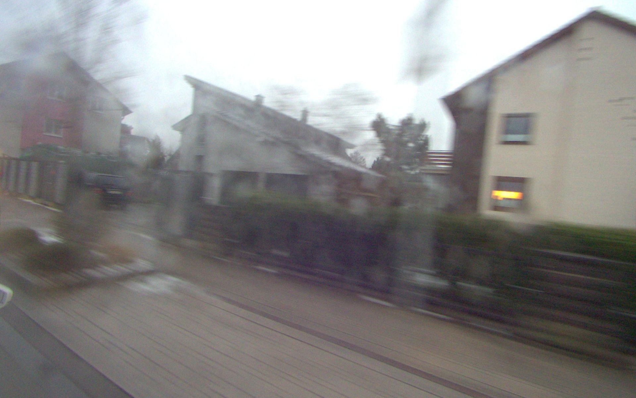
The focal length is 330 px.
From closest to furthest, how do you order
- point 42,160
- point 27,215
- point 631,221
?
point 27,215, point 631,221, point 42,160

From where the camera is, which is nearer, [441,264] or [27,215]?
[441,264]

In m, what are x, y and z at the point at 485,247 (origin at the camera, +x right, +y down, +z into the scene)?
(2.39, 0.54, 4.71)

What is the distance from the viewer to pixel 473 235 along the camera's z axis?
4.81m

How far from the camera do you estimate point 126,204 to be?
46.6ft

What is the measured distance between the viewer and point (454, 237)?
16.1ft

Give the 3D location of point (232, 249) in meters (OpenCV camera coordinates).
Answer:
(-1.96, 0.89, 7.31)

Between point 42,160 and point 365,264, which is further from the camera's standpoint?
point 42,160

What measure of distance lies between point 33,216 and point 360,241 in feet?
34.1

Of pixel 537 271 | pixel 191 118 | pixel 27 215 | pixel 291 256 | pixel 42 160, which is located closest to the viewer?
pixel 537 271

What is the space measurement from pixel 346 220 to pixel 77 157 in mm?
4436

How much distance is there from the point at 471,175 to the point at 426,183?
1220cm

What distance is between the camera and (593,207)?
42.9 ft

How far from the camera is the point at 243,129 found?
15334mm

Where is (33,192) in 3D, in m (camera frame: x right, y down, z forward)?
(-11.66, -0.61, 13.32)

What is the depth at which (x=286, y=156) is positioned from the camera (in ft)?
46.4

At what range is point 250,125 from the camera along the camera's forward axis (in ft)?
49.8

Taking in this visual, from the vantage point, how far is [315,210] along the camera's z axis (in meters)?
6.14

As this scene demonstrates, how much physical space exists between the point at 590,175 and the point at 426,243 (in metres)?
12.4

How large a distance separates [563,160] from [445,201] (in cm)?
571

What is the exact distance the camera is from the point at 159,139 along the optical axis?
45.5 m

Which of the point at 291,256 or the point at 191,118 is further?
the point at 191,118

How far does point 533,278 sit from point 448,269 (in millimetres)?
1092
